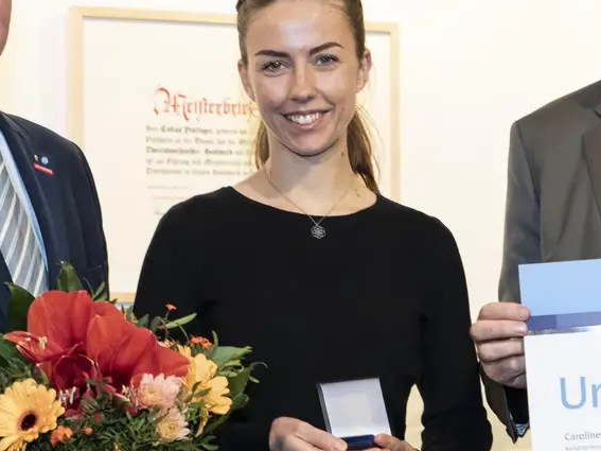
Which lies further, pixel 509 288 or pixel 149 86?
pixel 149 86

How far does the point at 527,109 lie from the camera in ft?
14.9

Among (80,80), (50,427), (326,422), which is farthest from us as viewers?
(80,80)

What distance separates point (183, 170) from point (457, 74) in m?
0.93

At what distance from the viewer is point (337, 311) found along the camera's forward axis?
8.06ft

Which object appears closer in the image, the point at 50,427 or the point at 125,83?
the point at 50,427

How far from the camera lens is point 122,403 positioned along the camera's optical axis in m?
1.91

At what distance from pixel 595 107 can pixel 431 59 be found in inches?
83.7

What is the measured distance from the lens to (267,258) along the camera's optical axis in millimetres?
2484

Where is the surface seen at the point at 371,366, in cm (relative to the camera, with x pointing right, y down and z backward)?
(12, 24, -245)

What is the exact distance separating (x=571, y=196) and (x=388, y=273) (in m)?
0.36

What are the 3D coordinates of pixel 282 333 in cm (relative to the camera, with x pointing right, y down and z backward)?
(-3, 18, -243)

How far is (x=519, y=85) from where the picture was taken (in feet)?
15.1

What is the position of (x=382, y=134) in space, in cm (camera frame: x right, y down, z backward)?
(25, -28, -443)

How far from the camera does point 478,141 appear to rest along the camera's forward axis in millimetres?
4523

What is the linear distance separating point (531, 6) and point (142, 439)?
3036 mm

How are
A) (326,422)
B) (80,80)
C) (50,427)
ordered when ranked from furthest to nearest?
(80,80) → (326,422) → (50,427)

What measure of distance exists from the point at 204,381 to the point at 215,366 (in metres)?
0.04

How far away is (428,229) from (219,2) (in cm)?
191

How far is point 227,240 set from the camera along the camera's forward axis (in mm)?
2497

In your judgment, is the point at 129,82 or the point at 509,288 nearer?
the point at 509,288

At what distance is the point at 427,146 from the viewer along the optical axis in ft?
14.7

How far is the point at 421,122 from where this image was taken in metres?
4.48
